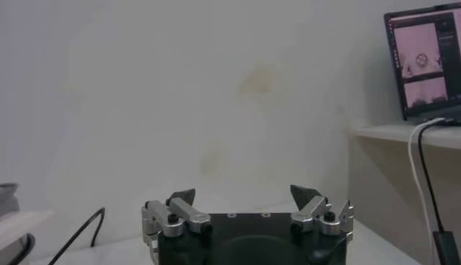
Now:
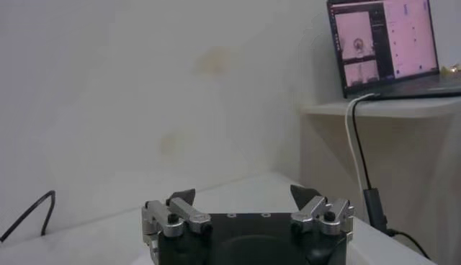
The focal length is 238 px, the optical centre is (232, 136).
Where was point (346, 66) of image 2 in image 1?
[406, 85]
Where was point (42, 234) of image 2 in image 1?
[92, 245]
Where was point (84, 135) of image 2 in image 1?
[133, 153]
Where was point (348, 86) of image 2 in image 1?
[409, 106]
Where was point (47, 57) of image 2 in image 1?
[104, 81]
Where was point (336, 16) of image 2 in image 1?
[395, 30]
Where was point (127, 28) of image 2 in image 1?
[176, 51]
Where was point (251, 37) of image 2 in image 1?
[298, 55]
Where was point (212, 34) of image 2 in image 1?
[258, 54]
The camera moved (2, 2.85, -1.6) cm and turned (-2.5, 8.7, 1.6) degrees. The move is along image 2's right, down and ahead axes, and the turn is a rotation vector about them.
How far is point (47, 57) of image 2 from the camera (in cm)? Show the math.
In image 1: (104, 81)
Lens distortion: small
Without the rotation = (104, 81) rotated by (2.5, -8.7, -1.6) degrees = (49, 68)
Shift in y = 68 - 57 = 11 px
Pixels from centre = 68 - 136 = -68 px
Depth = (focal length * move down - pixels from centre * move ahead) / shift = (238 * 2.85 - (-68) * (-1.6)) / 11 = (678.3 - 108.8) / 11 = 569.5 / 11 = 51.8 cm
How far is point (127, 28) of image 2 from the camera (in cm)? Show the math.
In image 1: (176, 51)
Lens distortion: small
Without the rotation = (176, 51) rotated by (2.5, -8.7, -1.6) degrees = (132, 37)
Shift in y = 37 - 28 = 9 px, too small to triangulate
Estimated depth: about 55.5 cm
